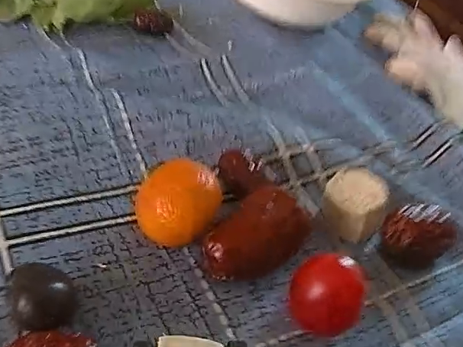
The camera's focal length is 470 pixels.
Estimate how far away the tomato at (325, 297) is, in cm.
17.1
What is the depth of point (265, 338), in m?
0.170
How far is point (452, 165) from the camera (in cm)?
26.2
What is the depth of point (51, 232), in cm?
18.2
